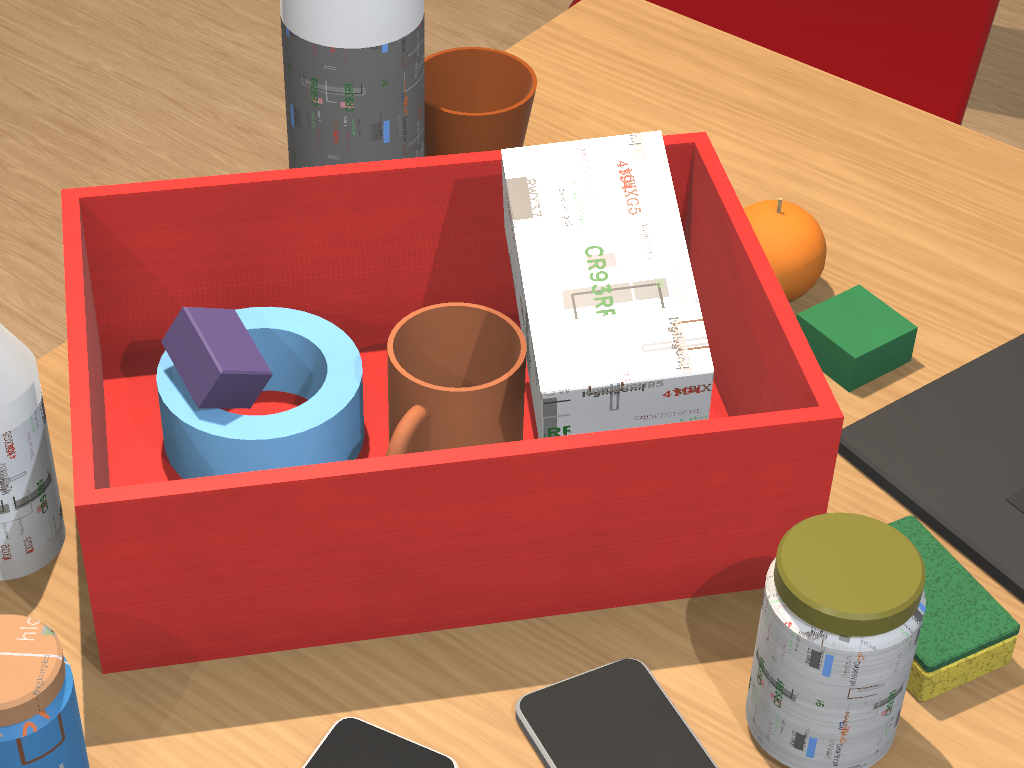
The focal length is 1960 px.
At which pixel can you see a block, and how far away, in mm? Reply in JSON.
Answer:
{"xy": [857, 337], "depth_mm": 1180}

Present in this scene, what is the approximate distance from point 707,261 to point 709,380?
7.45 inches

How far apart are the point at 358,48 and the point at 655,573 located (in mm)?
370

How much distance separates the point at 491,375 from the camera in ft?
3.62

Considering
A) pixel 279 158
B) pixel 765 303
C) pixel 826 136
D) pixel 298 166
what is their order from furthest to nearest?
pixel 279 158 → pixel 826 136 → pixel 298 166 → pixel 765 303

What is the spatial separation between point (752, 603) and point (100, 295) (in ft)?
1.38

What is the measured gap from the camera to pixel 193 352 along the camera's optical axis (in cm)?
107.3

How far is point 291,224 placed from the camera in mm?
1149

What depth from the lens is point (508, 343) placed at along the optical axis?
3.536 feet

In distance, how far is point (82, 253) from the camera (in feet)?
3.53

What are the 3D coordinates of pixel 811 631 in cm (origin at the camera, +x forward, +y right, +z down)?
(90.1, 13.8, 11.4)

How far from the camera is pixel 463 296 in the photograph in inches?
47.63

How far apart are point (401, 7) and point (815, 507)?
1.289ft

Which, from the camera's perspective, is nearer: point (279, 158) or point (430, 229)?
point (430, 229)

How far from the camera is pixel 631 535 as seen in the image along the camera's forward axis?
101.1cm

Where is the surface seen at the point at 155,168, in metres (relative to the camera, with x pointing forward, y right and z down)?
(2.676, -0.487, -0.294)

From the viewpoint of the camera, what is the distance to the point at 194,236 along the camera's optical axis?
3.744 feet

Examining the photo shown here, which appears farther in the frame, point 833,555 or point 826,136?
point 826,136

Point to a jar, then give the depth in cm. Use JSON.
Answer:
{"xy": [835, 642], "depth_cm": 89.8}
